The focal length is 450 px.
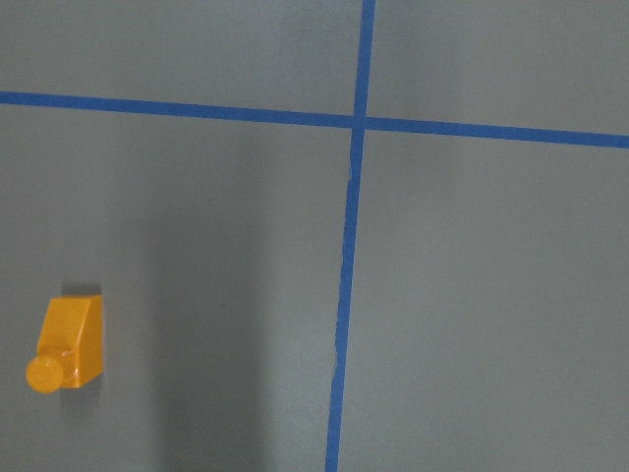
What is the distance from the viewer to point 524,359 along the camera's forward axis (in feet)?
1.204

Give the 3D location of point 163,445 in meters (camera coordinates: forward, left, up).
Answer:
(0.369, 0.124, -0.172)

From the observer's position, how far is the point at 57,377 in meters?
0.315

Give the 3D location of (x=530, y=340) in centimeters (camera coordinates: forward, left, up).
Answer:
(36.7, -17.3, -8.6)

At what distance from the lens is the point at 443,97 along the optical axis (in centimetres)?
36.2

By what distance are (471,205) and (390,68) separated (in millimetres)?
127

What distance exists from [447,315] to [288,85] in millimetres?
224

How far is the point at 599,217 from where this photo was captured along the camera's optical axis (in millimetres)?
364

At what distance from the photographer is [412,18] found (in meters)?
0.361

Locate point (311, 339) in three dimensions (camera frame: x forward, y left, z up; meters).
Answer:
(0.367, 0.004, -0.085)

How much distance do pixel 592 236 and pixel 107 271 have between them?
39.1 centimetres

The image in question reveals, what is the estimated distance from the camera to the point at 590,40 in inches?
14.20

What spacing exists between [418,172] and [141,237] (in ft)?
0.749

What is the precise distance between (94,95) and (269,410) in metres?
0.289

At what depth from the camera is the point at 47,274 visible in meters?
0.366

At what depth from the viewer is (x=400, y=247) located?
36.5cm

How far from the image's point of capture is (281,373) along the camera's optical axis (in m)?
0.367

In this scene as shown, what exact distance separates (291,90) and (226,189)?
0.094m
